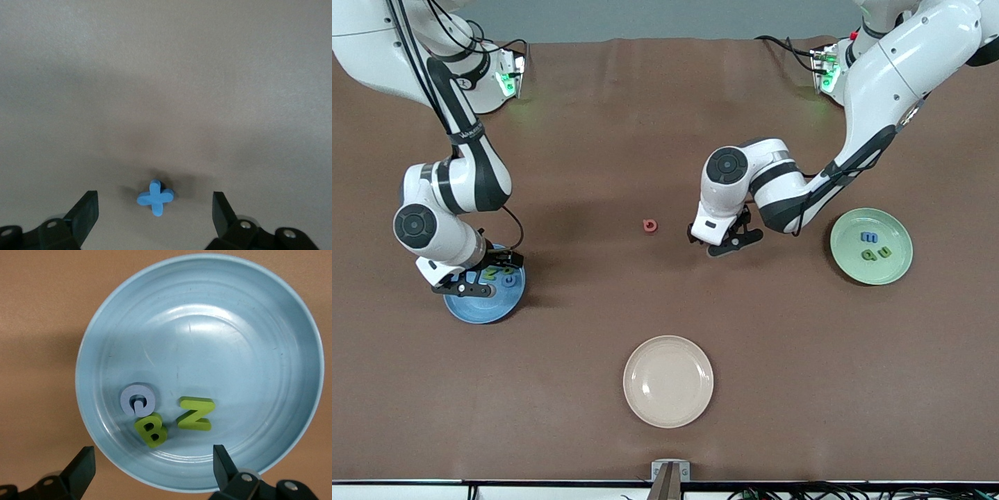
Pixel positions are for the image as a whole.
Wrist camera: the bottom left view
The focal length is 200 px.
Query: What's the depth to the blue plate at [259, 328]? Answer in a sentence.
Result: The blue plate at [259, 328] lies at roughly 16.7 cm from the camera.
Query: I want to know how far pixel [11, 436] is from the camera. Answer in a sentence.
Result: The distance from the camera to pixel [11, 436] is 19.6 cm.
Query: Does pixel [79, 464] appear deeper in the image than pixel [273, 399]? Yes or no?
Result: No.
